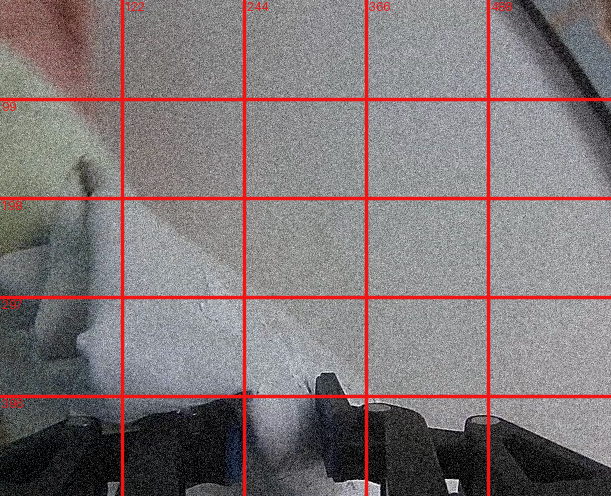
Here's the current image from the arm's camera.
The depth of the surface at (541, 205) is 58 cm.
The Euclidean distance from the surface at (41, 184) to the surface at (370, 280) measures 41 cm.
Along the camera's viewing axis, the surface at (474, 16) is 72 cm out.
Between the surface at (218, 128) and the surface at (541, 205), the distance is 51 cm.
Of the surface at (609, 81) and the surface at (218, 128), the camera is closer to the surface at (609, 81).
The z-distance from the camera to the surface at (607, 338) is 50 cm.
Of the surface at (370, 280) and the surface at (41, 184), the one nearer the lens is the surface at (41, 184).
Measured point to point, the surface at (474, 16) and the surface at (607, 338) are 53 cm apart.
